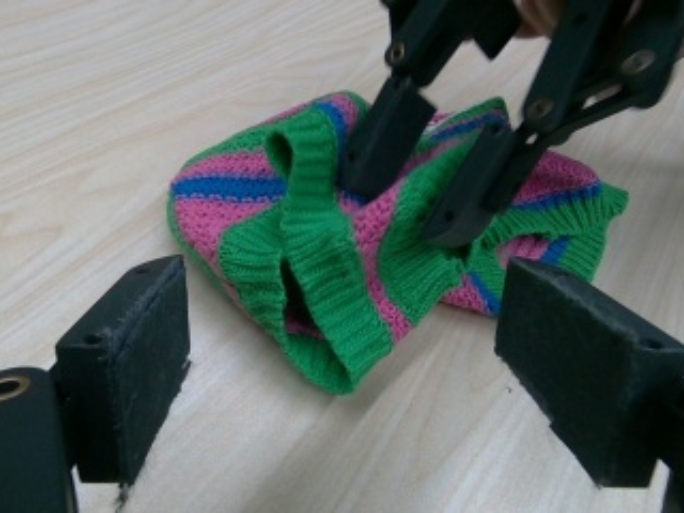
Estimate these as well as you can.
Say the depth of the garment at x=319, y=246. 5.6 inches.
What distance is there between the garment at x=319, y=246 and the spot at x=642, y=304? 6.3 inches.
depth from camera for the spot at x=402, y=268 6.2 inches.
What is the true 3D distance from the spot at x=518, y=157 to the spot at x=296, y=80? 7.4 inches.
Of the spot at x=400, y=163 and the spot at x=296, y=80, which one is farther from the camera? The spot at x=296, y=80.
